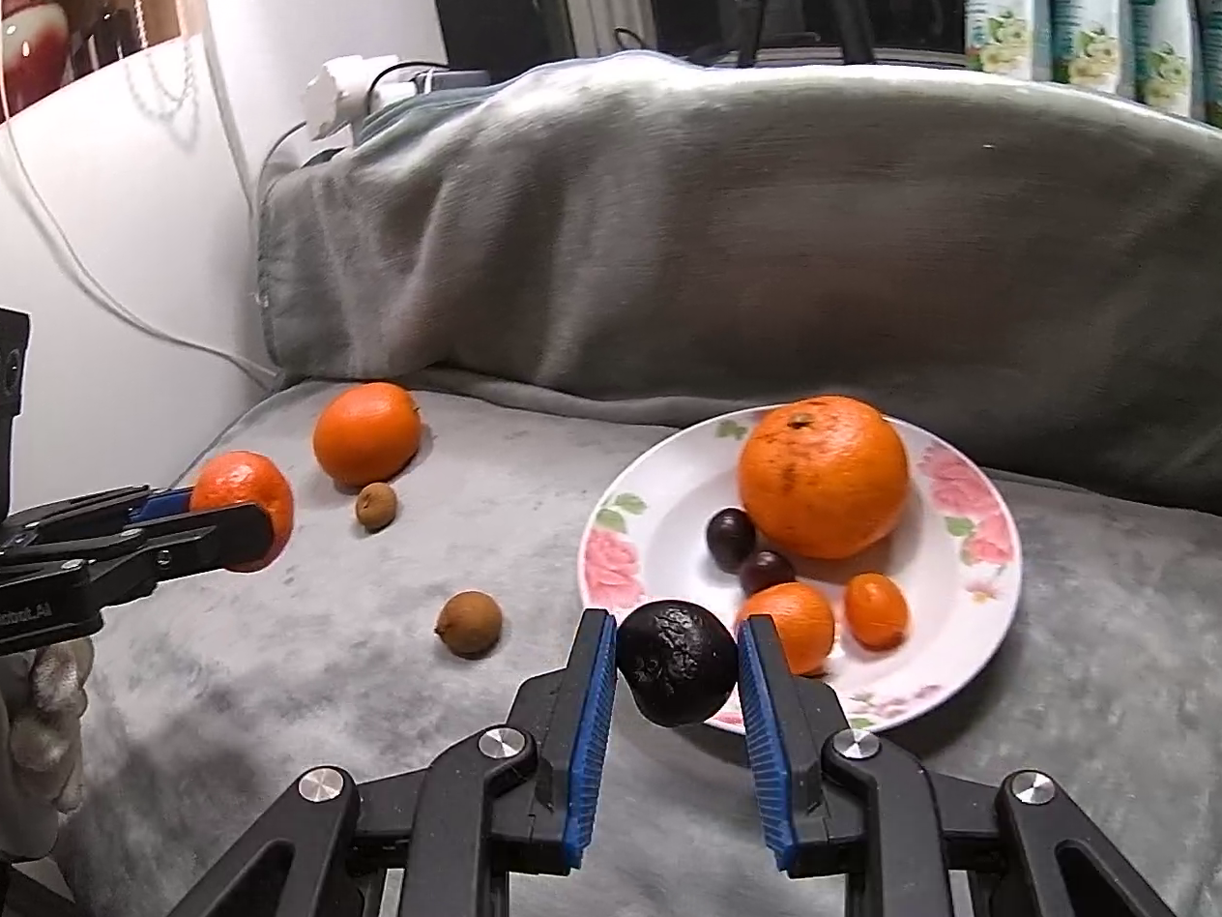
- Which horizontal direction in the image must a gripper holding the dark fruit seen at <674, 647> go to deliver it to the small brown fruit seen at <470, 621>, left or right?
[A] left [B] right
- [A] left
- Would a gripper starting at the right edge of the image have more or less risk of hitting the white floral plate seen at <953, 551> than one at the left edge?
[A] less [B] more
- [B] more
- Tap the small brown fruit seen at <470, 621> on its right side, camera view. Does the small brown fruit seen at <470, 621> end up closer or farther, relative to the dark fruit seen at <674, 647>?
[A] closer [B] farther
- [B] farther
